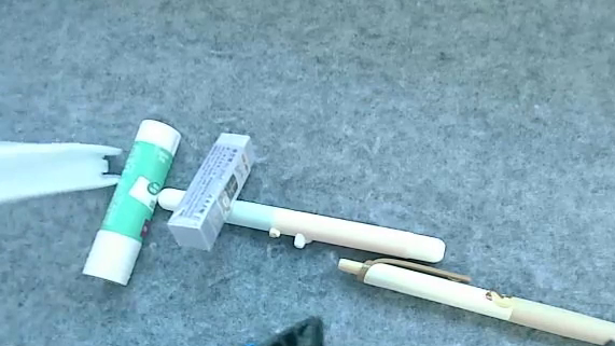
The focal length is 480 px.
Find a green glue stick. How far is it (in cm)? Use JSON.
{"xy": [115, 248], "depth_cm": 22.1}
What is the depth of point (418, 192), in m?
0.230
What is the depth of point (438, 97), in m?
0.243
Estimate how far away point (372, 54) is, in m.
0.255
